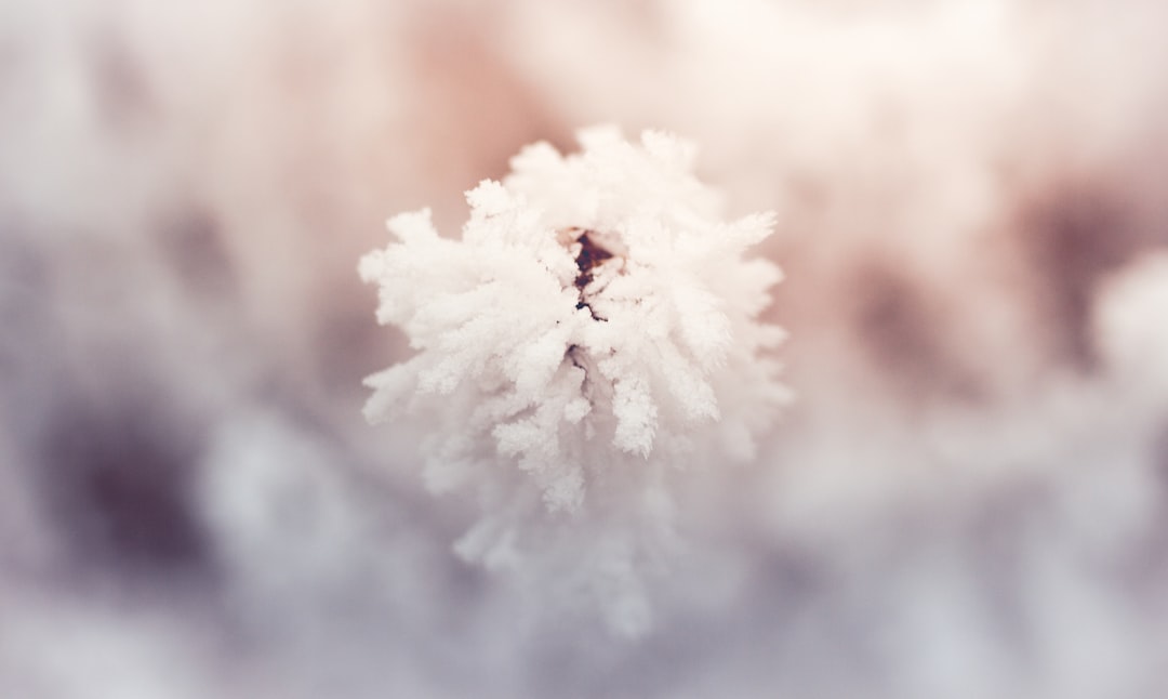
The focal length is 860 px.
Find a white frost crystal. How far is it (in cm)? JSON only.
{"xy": [581, 345], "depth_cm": 5.4}
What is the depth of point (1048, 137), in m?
0.066
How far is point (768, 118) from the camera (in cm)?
6.7
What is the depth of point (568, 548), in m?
0.064
